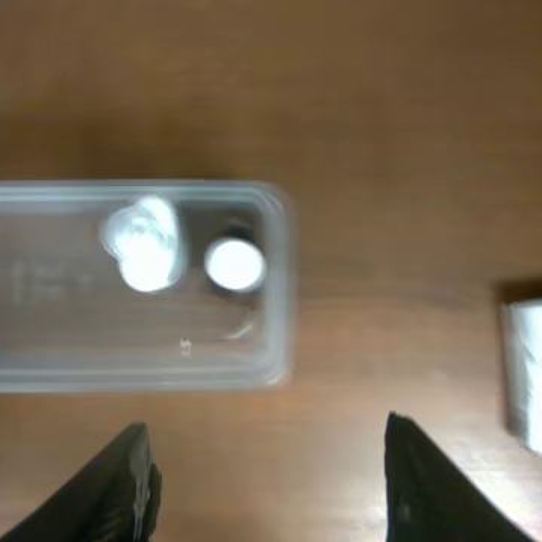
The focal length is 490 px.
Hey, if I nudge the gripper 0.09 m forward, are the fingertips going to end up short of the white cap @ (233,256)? yep
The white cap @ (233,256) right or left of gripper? left
